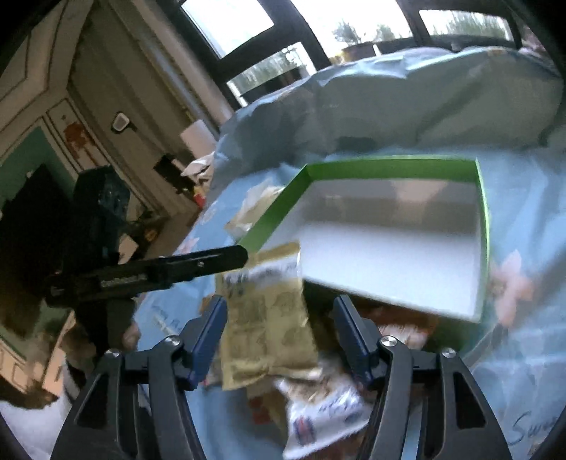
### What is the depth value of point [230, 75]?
1037 millimeters

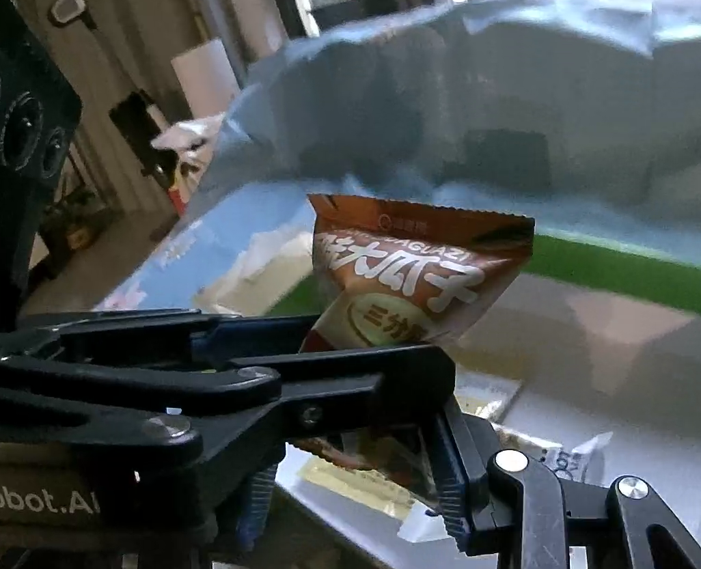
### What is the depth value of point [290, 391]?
77 millimeters

